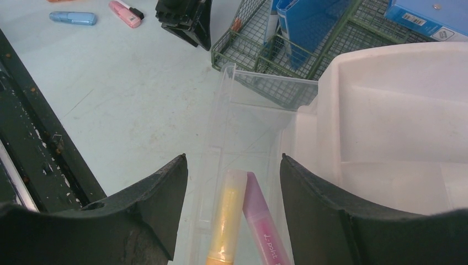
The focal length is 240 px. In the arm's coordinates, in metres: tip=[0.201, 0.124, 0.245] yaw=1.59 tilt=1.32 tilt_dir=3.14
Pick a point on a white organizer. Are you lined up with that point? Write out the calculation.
White organizer: at (386, 110)
Spot straight below the gripper: (226, 184)
Error right in the picture ≈ 0.145 m
Error up in the picture ≈ 0.063 m
Picture right, in the arm's axes = (cos(yaw), sin(yaw)) = (cos(1.59), sin(1.59)) = (-0.019, 1.000)
Picture up, in the arm's axes = (-sin(yaw), cos(yaw)) = (-1.000, -0.019)
Move = error right · picture right + error up · picture up = 0.145 · (-0.019, 1.000) + 0.063 · (-1.000, -0.019) = (-0.066, 0.144) m
Goal = tip + move = (0.201, 0.124) + (-0.066, 0.144) = (0.135, 0.268) m
Length of the move = √((-0.066)² + 0.144²) = 0.158 m
Lined up (within 0.02 m)? 0.158 ≥ 0.02, so no
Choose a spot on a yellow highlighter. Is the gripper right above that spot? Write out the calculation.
Yellow highlighter: at (225, 215)
Spot straight below the gripper: (226, 184)
Error right in the picture ≈ -0.001 m
Error up in the picture ≈ -0.028 m
Picture right, in the arm's axes = (cos(yaw), sin(yaw)) = (cos(1.59), sin(1.59)) = (-0.019, 1.000)
Picture up, in the arm's axes = (-sin(yaw), cos(yaw)) = (-1.000, -0.019)
Move = error right · picture right + error up · picture up = -0.001 · (-0.019, 1.000) + (-0.028) · (-1.000, -0.019) = (0.028, 0.000) m
Goal = tip + move = (0.201, 0.124) + (0.028, 0.000) = (0.229, 0.124) m
Length of the move = √(0.028² + 0.000²) = 0.028 m
Lined up (within 0.02 m)? 0.028 ≥ 0.02, so no
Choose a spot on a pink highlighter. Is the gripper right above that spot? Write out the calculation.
Pink highlighter: at (265, 221)
Spot straight below the gripper: (226, 184)
Error right in the picture ≈ 0.036 m
Error up in the picture ≈ -0.031 m
Picture right, in the arm's axes = (cos(yaw), sin(yaw)) = (cos(1.59), sin(1.59)) = (-0.019, 1.000)
Picture up, in the arm's axes = (-sin(yaw), cos(yaw)) = (-1.000, -0.019)
Move = error right · picture right + error up · picture up = 0.036 · (-0.019, 1.000) + (-0.031) · (-1.000, -0.019) = (0.030, 0.037) m
Goal = tip + move = (0.201, 0.124) + (0.030, 0.037) = (0.231, 0.161) m
Length of the move = √(0.030² + 0.037²) = 0.048 m
Lined up (within 0.02 m)? 0.048 ≥ 0.02, so no
